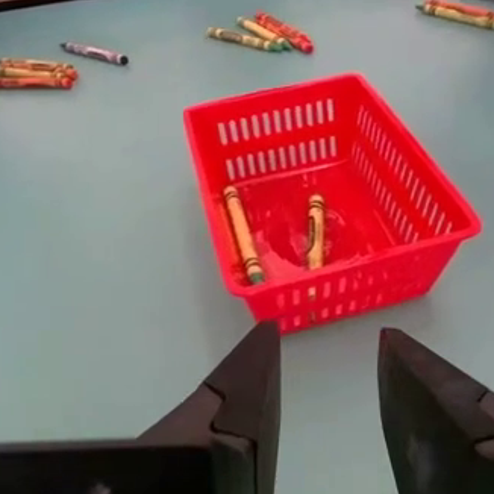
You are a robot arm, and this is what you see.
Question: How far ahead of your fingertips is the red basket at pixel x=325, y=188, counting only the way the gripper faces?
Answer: About 9 inches

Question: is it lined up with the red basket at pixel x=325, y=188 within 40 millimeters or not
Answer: Yes

